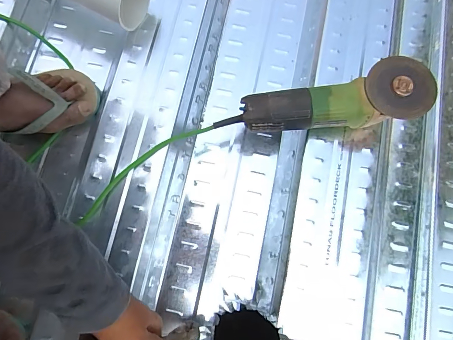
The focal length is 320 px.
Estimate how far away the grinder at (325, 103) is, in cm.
50.0
